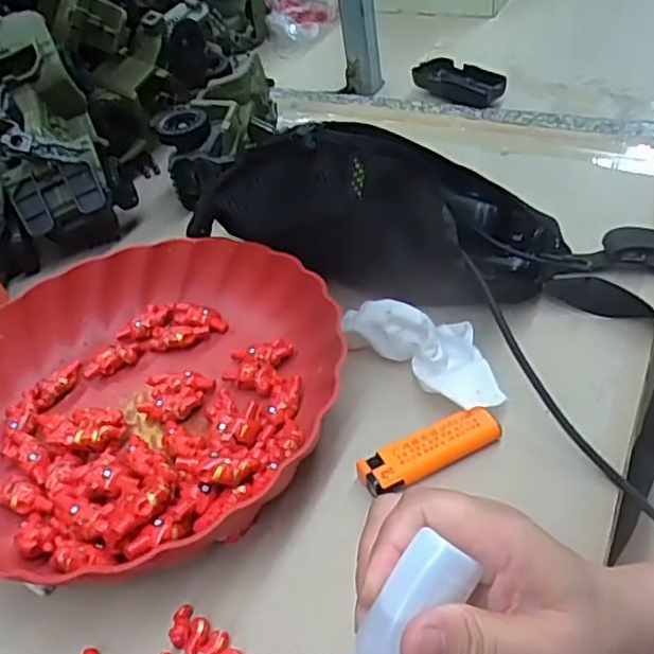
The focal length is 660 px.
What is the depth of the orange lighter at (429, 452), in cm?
36.1
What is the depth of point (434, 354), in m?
0.392
